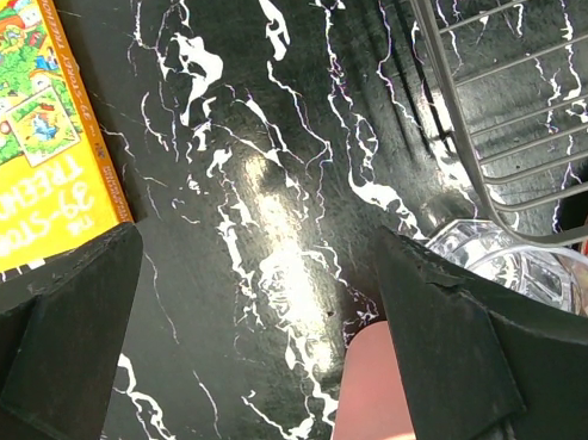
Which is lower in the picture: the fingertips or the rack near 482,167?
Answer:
the fingertips
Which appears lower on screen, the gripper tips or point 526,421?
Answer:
point 526,421
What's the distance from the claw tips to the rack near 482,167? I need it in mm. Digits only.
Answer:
190
